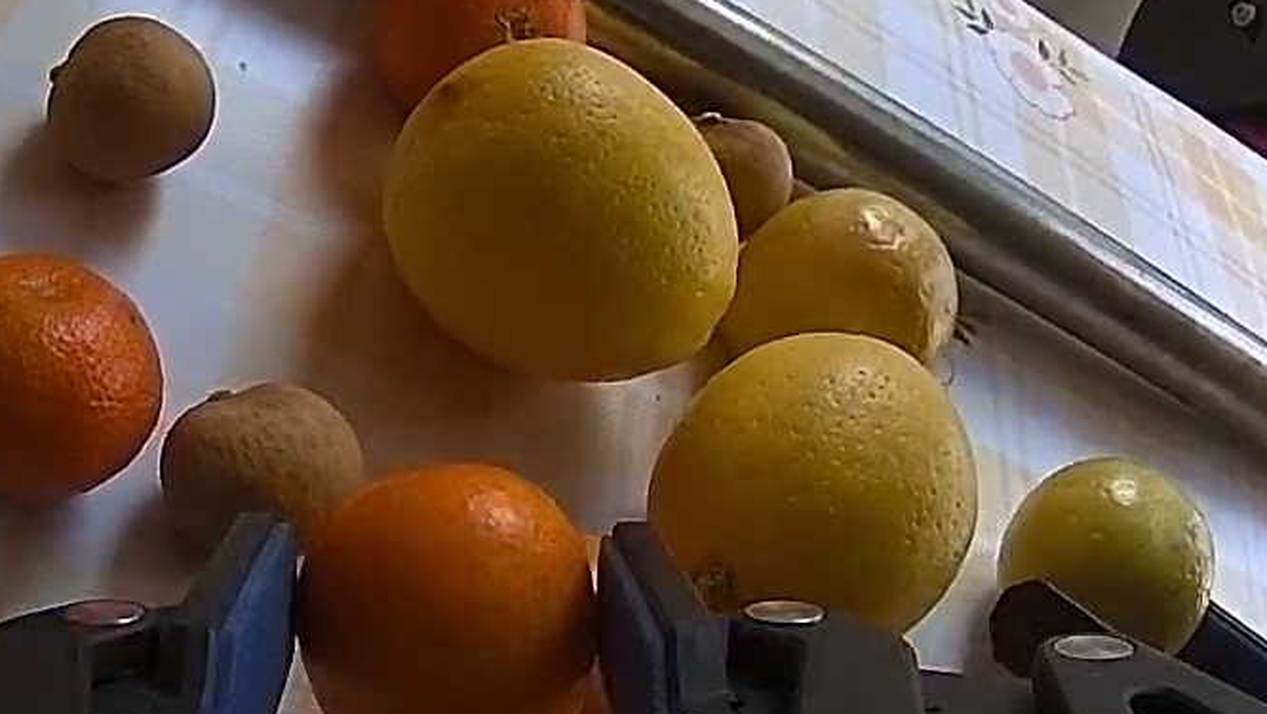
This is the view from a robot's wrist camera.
Consider the yellow lemon at (818, 469). Is the big lemon at (554, 210) to its right or its left in the image? left
Given a 5 in finger opening, is the big lemon at (554, 210) narrow enough? (Y/N) Y
To get to the yellow lemon at (818, 469), what vertical direction in the photo does the big lemon at (554, 210) need to move in? down
